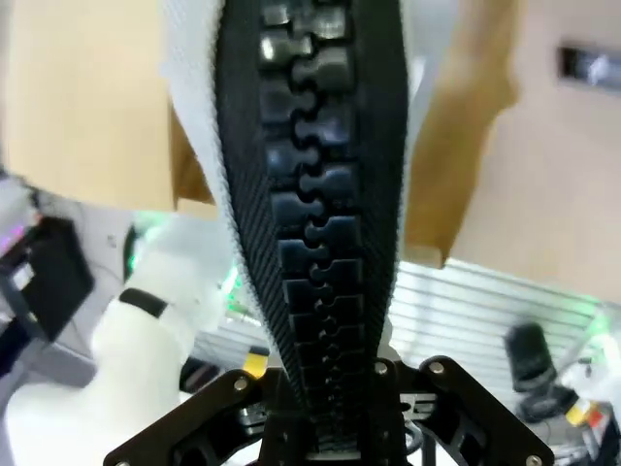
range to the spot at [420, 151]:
26.2 cm.
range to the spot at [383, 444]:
7.4 cm.
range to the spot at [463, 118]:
23.5 cm.
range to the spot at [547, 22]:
18.2 cm.
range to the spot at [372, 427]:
7.8 cm.
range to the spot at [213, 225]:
49.2 cm.
